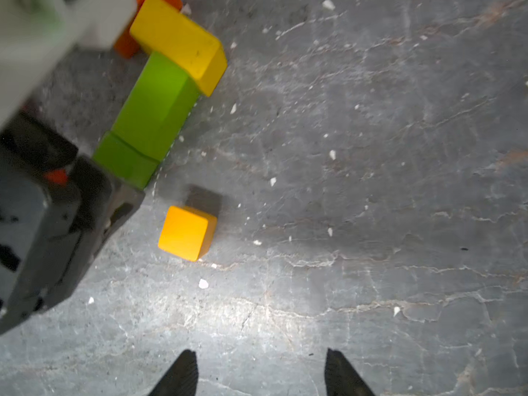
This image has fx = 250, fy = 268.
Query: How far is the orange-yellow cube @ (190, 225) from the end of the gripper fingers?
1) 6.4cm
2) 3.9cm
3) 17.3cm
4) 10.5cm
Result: 4)
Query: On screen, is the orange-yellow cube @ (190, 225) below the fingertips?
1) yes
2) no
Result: 2)
